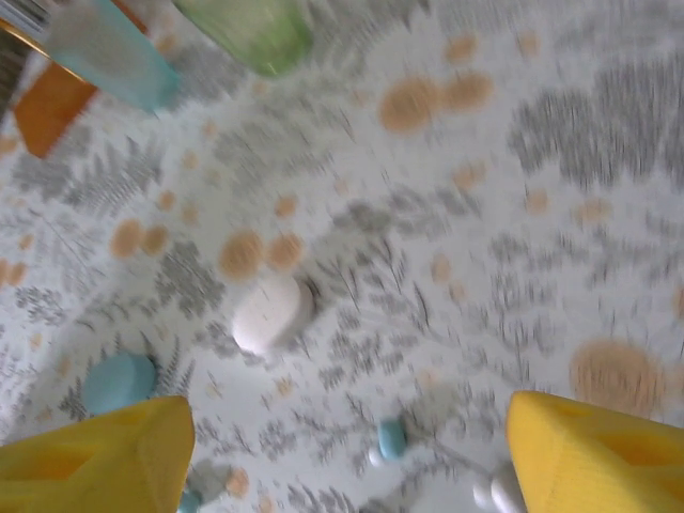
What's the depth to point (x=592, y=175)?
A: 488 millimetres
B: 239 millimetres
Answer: B
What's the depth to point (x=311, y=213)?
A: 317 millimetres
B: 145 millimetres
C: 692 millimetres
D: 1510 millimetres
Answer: A
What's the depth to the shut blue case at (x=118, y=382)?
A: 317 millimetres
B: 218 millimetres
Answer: A
